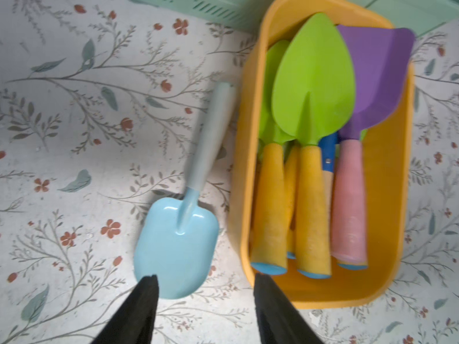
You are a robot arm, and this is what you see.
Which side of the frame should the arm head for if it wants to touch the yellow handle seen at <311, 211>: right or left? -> right
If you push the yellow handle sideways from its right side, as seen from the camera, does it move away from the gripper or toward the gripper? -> toward the gripper
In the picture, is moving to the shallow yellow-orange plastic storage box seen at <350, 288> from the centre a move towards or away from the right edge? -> towards
